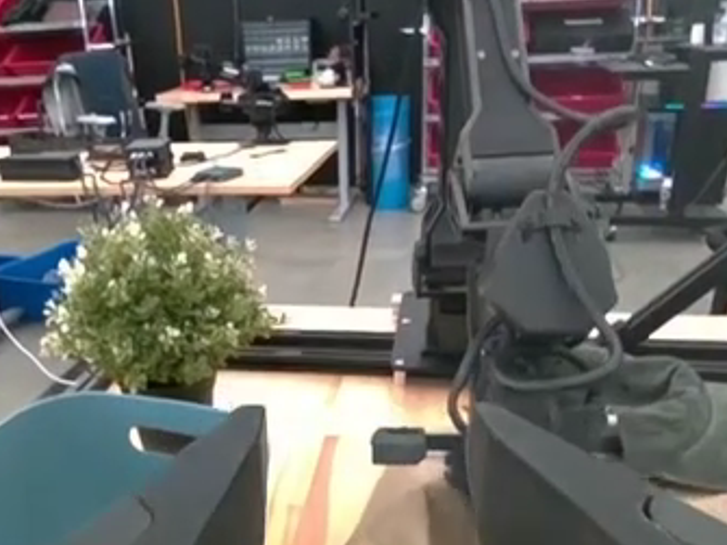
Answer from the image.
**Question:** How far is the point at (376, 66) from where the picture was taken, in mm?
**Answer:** 4261 millimetres from the camera.

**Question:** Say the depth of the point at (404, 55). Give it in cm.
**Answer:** I'd estimate 422.4 centimetres.

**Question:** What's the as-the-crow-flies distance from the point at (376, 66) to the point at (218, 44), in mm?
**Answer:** Around 970 millimetres.

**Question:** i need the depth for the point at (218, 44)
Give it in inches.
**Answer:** Close to 169.0 inches.

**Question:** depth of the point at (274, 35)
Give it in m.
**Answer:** That's 4.180 metres.

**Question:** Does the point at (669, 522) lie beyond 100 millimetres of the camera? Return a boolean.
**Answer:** False

